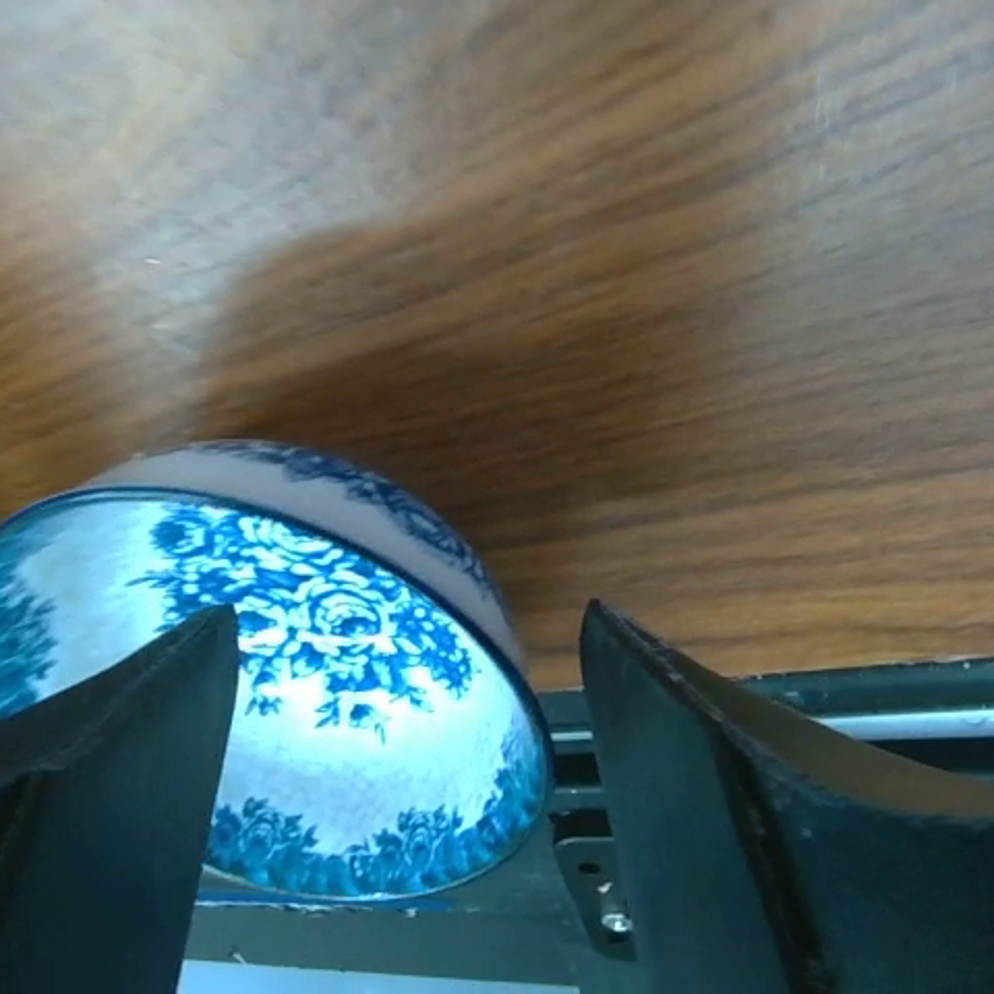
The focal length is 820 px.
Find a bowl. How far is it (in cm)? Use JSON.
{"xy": [386, 771], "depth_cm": 19.8}
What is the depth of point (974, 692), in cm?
18.6
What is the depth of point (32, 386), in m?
0.190
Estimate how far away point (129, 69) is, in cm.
14.1
